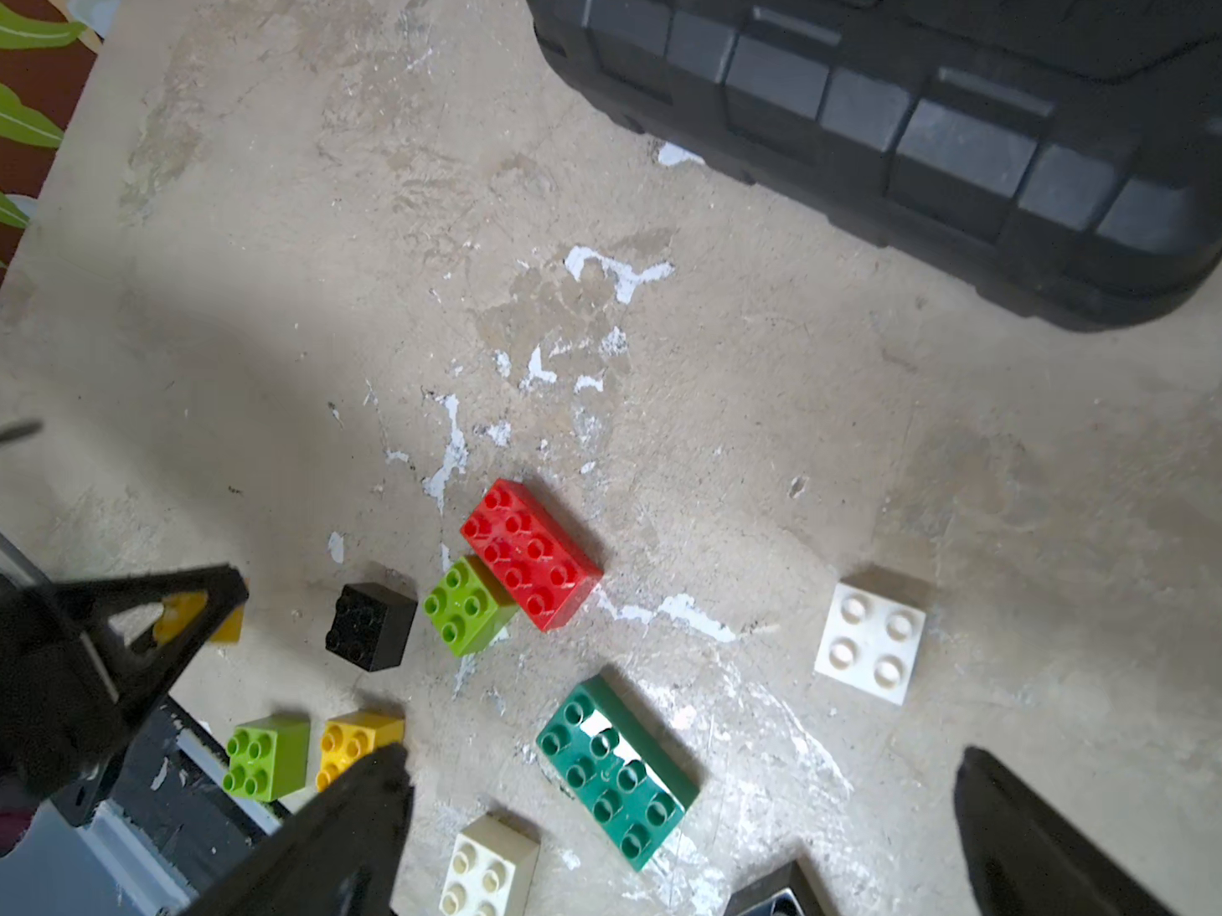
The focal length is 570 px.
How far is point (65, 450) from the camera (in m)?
0.413
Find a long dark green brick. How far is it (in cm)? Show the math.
Pixel: (620, 772)
Endpoints: (581, 801), (653, 739)
Size in the image = sqrt((653 - 581)**2 + (801 - 739)**2) = 95 px
True size ~ 3.7 cm
Distance from the camera = focal length * true size / size in the image = 570 * 3.7 / 95 = 22.2 cm
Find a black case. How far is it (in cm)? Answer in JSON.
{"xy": [1050, 123], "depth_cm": 15.6}
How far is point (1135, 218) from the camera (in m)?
0.151
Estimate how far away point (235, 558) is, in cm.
34.1
